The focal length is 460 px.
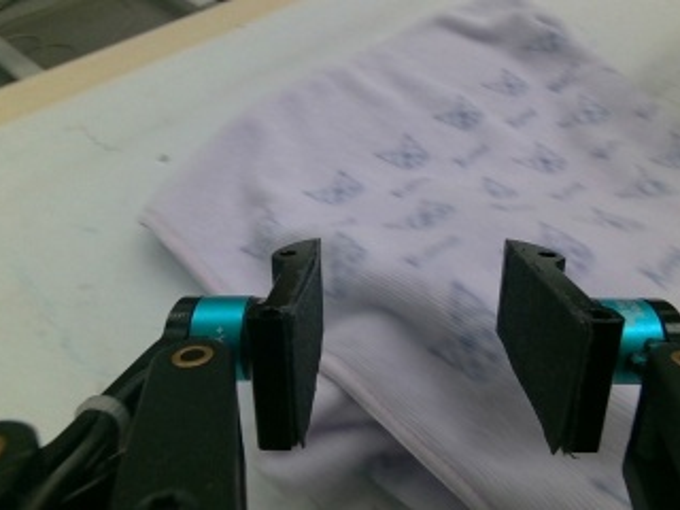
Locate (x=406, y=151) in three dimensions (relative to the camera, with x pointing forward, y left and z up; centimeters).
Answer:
(26.5, -3.9, 6.0)

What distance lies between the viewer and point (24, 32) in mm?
1573

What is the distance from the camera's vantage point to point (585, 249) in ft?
0.710

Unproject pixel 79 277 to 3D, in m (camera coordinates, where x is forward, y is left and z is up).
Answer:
(0.227, 0.124, -0.011)

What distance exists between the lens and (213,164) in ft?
0.825

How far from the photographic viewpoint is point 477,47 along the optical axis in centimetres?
34.1

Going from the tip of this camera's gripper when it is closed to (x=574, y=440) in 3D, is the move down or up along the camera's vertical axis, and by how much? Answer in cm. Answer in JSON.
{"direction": "down", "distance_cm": 2.2}

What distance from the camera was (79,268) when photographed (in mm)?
229

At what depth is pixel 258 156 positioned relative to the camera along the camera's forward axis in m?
0.255

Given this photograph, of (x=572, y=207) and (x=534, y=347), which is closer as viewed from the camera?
(x=534, y=347)

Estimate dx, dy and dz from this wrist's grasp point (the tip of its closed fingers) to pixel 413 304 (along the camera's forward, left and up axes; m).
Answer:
(0.069, -0.013, -0.012)

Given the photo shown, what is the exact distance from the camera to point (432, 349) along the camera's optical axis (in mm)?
174

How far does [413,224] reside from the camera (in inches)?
8.60

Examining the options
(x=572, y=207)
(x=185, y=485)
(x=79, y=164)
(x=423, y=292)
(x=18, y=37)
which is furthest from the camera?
(x=18, y=37)

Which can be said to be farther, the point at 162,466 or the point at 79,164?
the point at 79,164

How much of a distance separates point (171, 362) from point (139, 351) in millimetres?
152

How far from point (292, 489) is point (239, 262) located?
0.095 metres

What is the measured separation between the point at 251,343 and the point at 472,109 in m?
0.257

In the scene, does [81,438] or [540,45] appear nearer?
[81,438]

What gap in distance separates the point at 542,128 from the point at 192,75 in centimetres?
23.8

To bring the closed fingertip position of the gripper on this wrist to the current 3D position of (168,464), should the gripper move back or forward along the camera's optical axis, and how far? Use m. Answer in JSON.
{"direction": "back", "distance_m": 0.062}

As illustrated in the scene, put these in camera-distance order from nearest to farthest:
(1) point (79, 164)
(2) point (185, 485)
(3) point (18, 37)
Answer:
(2) point (185, 485)
(1) point (79, 164)
(3) point (18, 37)

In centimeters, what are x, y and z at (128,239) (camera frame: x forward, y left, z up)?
(24.0, 10.7, 0.8)

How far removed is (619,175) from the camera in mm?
259

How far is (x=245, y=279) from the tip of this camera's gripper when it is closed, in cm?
10.8

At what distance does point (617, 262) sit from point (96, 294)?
9.74 inches

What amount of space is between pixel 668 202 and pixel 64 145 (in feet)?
1.150
